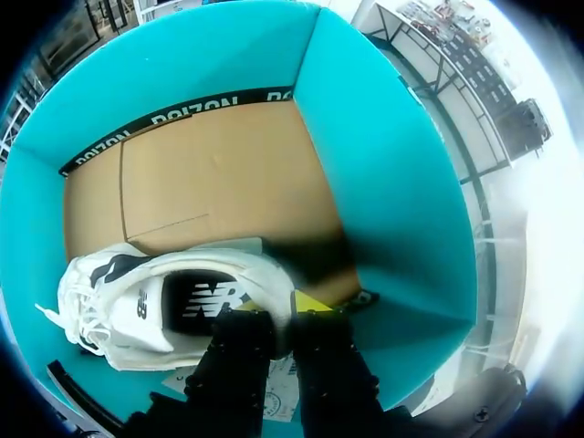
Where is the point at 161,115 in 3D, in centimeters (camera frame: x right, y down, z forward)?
(-15.5, -13.2, 17.6)

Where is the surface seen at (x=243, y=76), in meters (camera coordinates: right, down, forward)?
(-0.048, -0.163, 0.168)

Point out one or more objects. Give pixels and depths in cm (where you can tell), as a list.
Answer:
- white shoe [138,306]
- teal walls [392,182]: 12.3 cm

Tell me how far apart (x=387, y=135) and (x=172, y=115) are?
23.8 centimetres

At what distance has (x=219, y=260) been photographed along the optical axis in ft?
0.331

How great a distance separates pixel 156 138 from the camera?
19.0 centimetres

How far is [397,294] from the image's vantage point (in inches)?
5.70

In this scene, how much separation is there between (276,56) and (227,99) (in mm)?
82

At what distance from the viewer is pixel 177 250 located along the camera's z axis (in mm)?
179

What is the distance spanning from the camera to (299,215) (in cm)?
20.5

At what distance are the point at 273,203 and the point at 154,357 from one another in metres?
0.186

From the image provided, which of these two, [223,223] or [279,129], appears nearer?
[223,223]

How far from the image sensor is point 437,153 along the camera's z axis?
3.10 inches

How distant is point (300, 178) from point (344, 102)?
9.7cm

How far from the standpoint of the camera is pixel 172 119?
19.4 centimetres

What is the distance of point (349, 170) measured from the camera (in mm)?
171

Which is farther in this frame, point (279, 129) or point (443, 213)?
point (279, 129)

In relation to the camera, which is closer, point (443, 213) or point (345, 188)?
point (443, 213)
